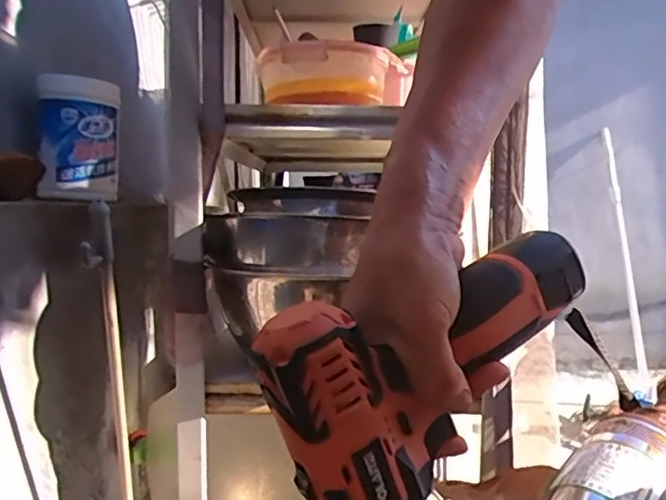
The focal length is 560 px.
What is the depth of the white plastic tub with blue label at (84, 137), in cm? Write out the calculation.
Opposite edges: (78, 75), (78, 200)
Physical size ≈ 18.1 cm
Size in pixels = 200 - 75 = 125 px
Distance = focal length × physical size / size in pixels = 560 × 18.1 / 125 = 81.1 cm
